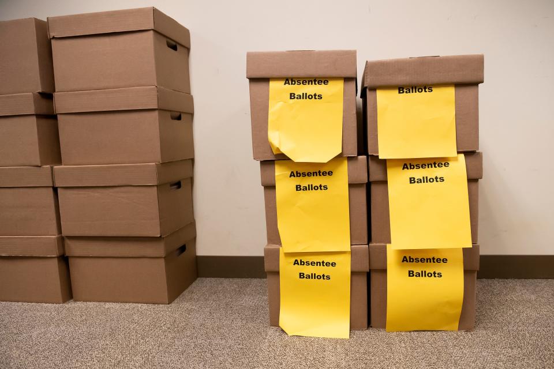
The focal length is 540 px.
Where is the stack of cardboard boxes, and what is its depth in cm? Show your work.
Position in the image: (124, 155)
Edges: (117, 12), (133, 300)
Size in the image = sqrt((133 - 117)^2 + (300 - 12)^2) = 288 px
Actual size ≈ 99.9 cm
Distance from the camera = focal length * actual size / size in the image = 540 * 99.9 / 288 = 187.3 cm
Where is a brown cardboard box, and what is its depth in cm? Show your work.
Position in the image: (119, 50)
Edges: (52, 49), (187, 52)
Size in the image = sqrt((187 - 52)^2 + (52 - 49)^2) = 135 px
Actual size ≈ 45.8 cm
Distance from the camera = focal length * actual size / size in the image = 540 * 45.8 / 135 = 183.2 cm
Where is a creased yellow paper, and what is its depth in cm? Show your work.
Position in the image: (429, 203)
Edges: (420, 158), (438, 247)
Size in the image = sqrt((438 - 420)^2 + (247 - 158)^2) = 91 px
Actual size ≈ 26.3 cm
Distance from the camera = focal length * actual size / size in the image = 540 * 26.3 / 91 = 156.1 cm
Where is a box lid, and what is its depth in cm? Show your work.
Position in the image: (118, 24)
Edges: (48, 23), (187, 30)
Size in the image = sqrt((187 - 48)^2 + (30 - 23)^2) = 139 px
Actual size ≈ 47.0 cm
Distance from the camera = focal length * actual size / size in the image = 540 * 47.0 / 139 = 182.6 cm
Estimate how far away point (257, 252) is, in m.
2.135
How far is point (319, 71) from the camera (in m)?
1.564
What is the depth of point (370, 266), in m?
1.635
